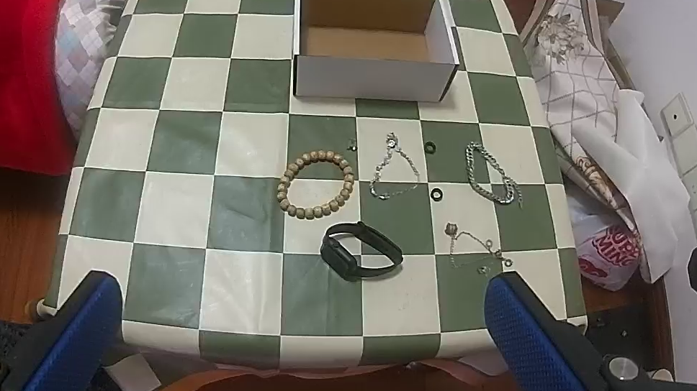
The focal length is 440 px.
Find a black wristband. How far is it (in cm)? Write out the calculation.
Pixel: (335, 255)
Endpoints: (343, 278), (375, 229)
Size in the image = sqrt((375 - 343)**2 + (278 - 229)**2) = 59 px
Physical size ~ 5.6 cm
Distance = focal length * physical size / size in the image = 440 * 5.6 / 59 = 41.8 cm
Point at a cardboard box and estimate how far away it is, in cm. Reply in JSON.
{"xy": [363, 41], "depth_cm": 55.6}
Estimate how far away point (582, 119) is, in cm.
79.3
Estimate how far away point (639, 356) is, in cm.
71.3
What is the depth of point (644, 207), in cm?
63.4
